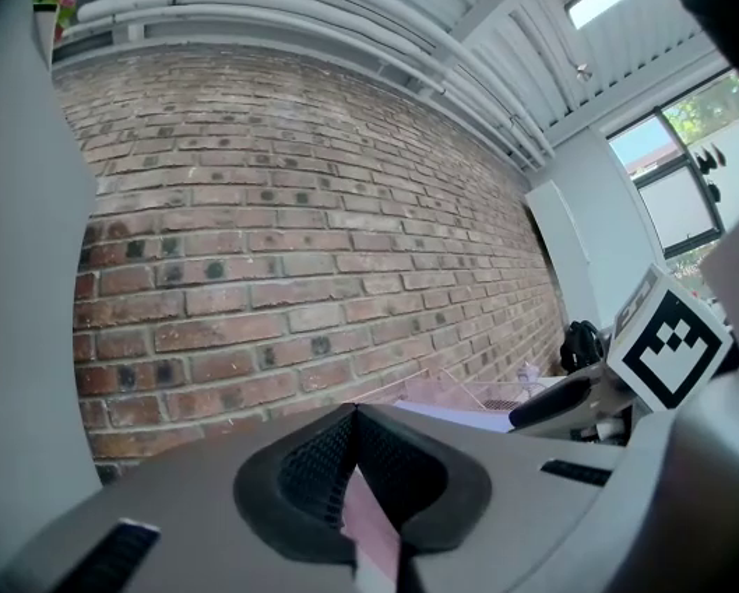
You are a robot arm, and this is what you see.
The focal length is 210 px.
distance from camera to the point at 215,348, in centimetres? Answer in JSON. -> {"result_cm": 31.1}
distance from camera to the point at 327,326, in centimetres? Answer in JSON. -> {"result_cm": 42.7}
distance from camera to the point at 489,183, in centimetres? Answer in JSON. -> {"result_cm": 118.9}
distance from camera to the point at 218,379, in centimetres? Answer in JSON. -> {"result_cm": 30.0}
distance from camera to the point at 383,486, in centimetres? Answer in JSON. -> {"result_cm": 7.7}
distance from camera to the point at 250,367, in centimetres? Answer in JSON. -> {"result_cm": 33.3}
